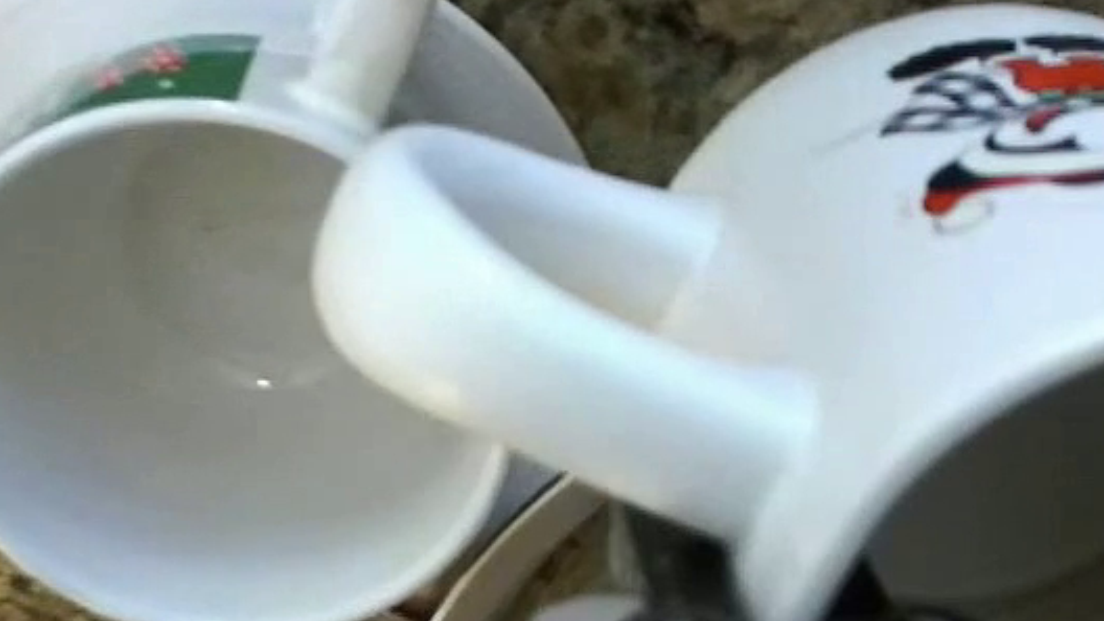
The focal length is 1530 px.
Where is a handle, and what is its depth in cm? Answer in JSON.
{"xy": [502, 260], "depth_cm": 15.0}
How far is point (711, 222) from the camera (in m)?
0.18
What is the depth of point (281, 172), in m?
0.34
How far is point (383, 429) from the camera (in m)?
0.34
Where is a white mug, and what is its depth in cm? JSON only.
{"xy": [1023, 333], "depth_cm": 12.9}
